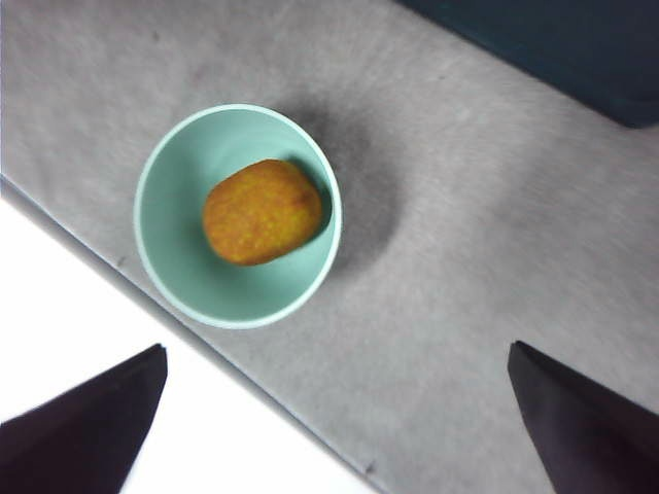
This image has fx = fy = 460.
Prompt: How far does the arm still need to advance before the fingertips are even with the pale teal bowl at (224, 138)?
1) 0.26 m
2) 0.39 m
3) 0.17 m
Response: 3)

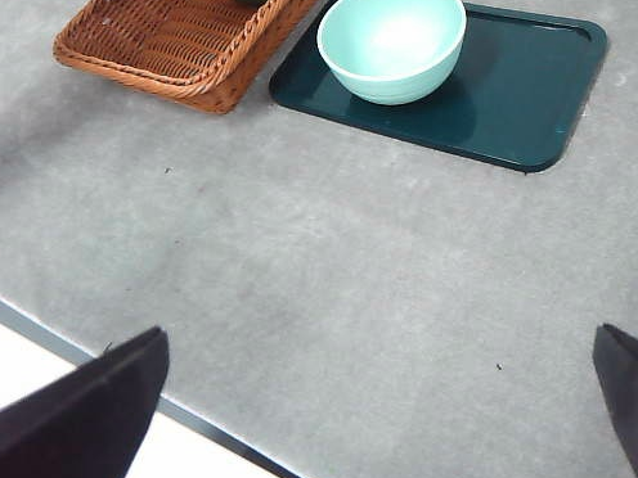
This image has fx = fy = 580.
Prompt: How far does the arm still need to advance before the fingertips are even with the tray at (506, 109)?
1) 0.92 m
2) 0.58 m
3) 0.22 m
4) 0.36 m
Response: 4)

